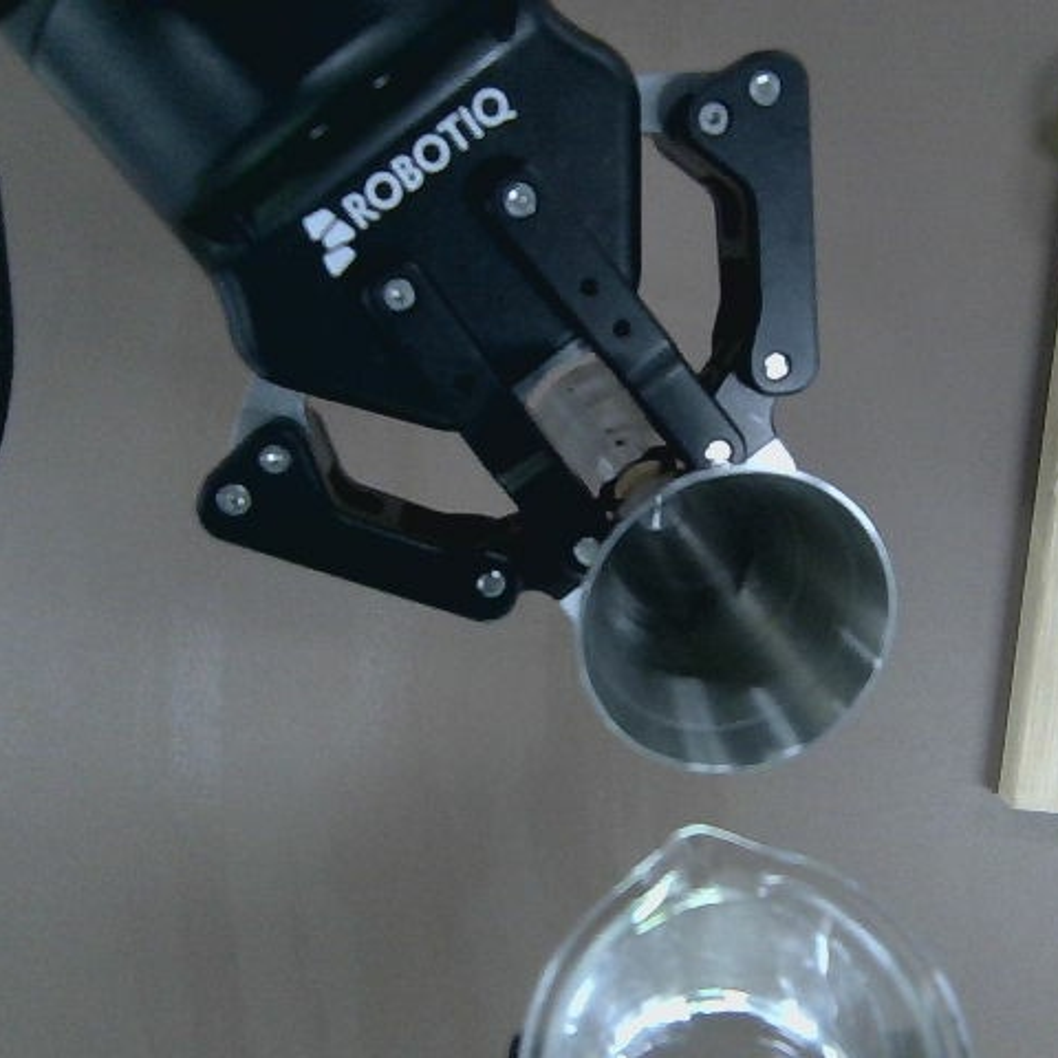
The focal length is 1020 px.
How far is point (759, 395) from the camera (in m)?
0.196
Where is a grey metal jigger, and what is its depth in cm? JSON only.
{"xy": [735, 607], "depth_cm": 18.4}
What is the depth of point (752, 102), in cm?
17.7
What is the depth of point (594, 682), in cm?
14.9
